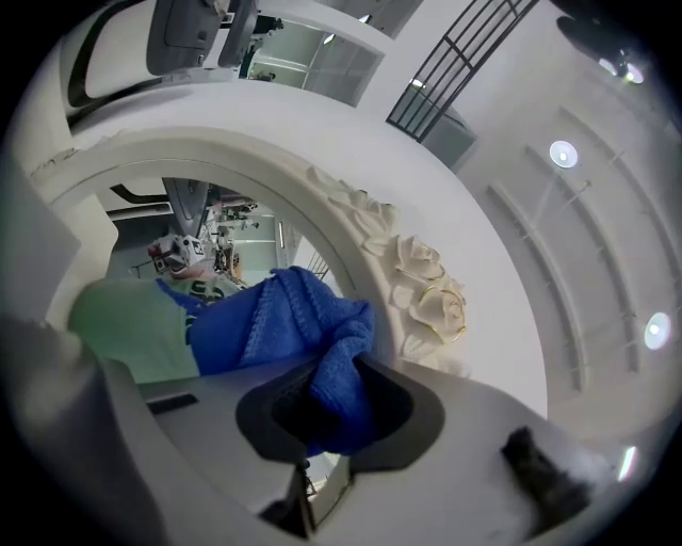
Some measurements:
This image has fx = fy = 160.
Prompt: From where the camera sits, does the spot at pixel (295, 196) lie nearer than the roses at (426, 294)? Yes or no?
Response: no

